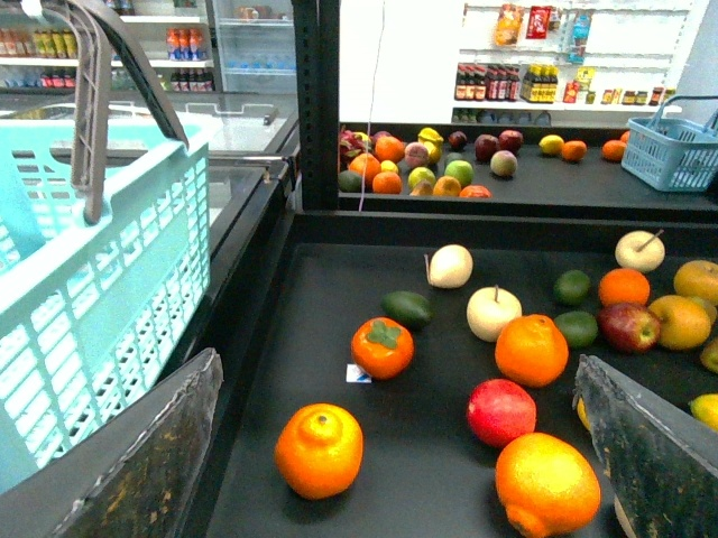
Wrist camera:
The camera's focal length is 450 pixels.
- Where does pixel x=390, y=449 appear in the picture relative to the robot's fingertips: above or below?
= below
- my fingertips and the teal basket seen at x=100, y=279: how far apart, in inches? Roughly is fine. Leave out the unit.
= 9
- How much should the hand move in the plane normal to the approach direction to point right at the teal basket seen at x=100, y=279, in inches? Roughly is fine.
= left 6, down 3
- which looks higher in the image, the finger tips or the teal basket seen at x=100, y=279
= the teal basket seen at x=100, y=279
